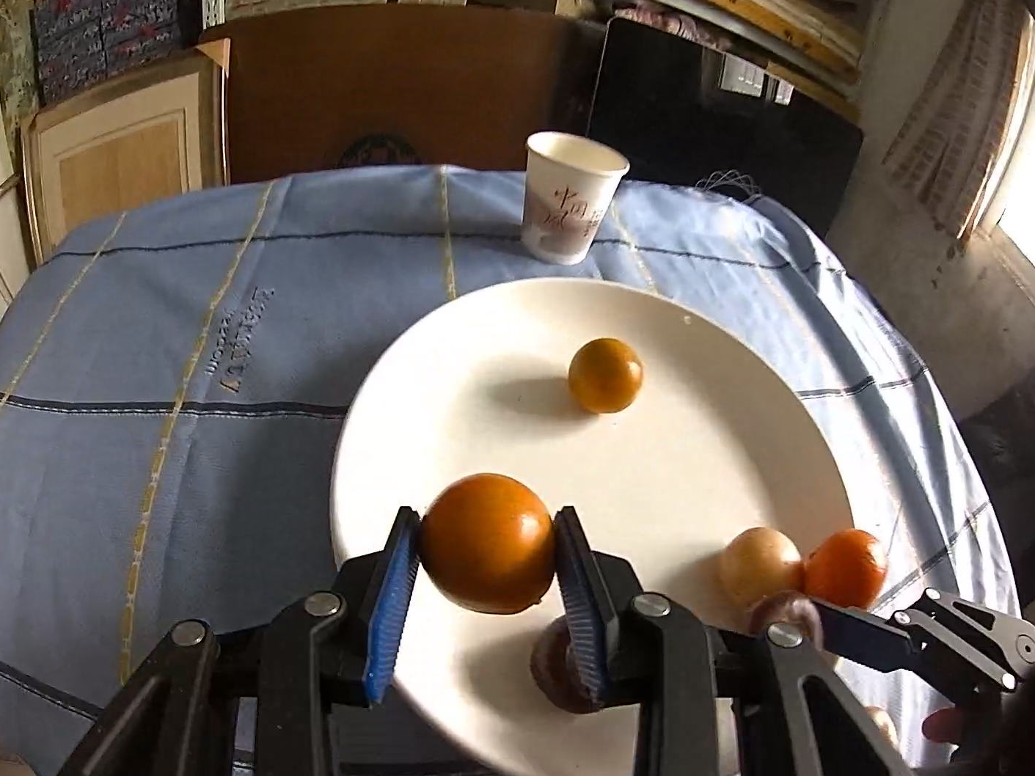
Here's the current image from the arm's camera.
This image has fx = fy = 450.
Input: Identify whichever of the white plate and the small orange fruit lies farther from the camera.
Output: Of the white plate and the small orange fruit, the camera is farther from the white plate.
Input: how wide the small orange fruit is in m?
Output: The real-world width of the small orange fruit is close to 0.034 metres.
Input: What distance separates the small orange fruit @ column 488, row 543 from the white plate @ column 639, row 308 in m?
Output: The small orange fruit and the white plate sit about 0.199 metres from each other.
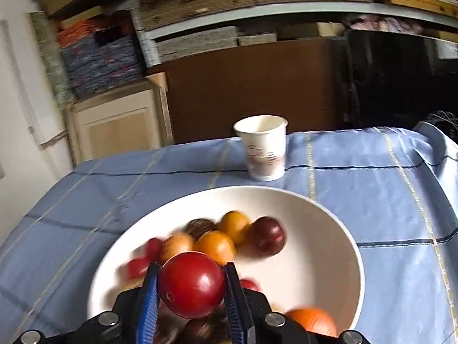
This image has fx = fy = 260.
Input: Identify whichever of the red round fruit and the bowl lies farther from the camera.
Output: Of the red round fruit and the bowl, the camera is farther from the bowl.
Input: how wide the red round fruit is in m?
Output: The real-world width of the red round fruit is close to 0.030 metres.
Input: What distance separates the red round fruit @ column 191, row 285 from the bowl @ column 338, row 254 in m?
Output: The red round fruit and the bowl sit about 0.179 metres from each other.
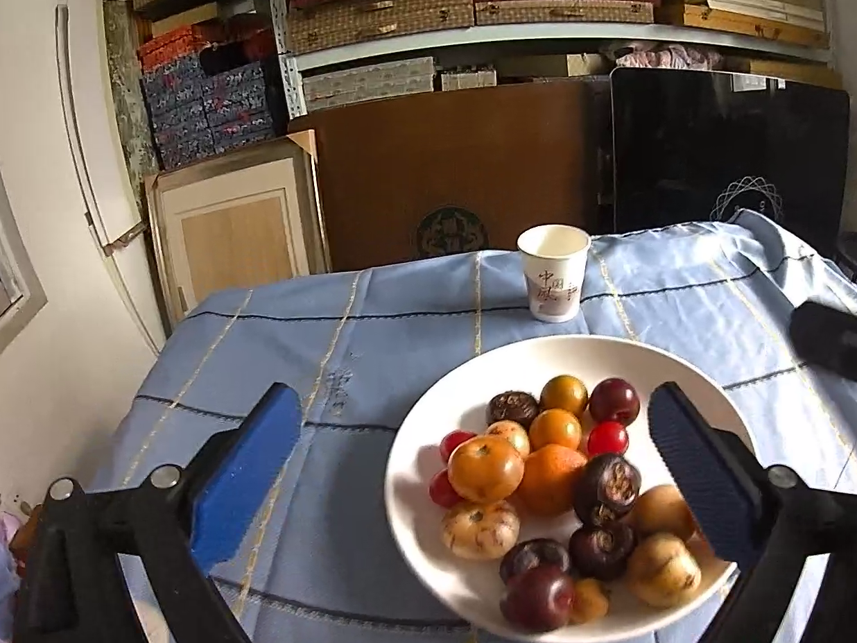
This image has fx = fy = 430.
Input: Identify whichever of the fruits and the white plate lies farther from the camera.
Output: Of the fruits and the white plate, the camera is farther from the white plate.
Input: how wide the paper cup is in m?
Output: The real-world width of the paper cup is close to 0.061 metres.
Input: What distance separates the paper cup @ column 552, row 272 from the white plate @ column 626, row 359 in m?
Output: The paper cup and the white plate sit about 0.112 metres from each other.
